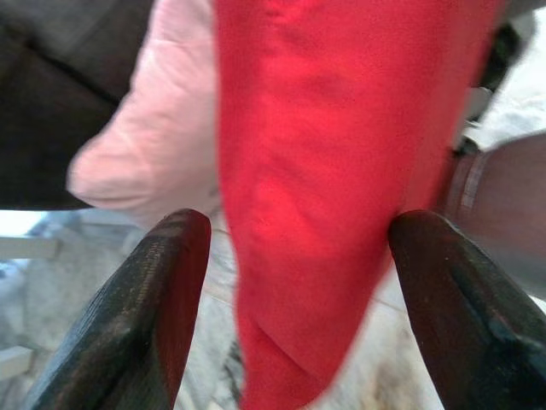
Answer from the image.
Is point (x=265, y=91) further back in the scene than point (x=281, y=384)?

no

Point (x=268, y=60): less than 0.2 m from camera?

yes

How far does point (x=200, y=260) lie from the point of view of this shot?

0.088 m

checking depth order, point (x=488, y=272) or point (x=359, y=154) nearer the camera?

point (x=488, y=272)

What depth does the camera see point (x=374, y=120) at?

0.083 m

dist point (x=374, y=120) to point (x=281, y=384)?

0.087 m

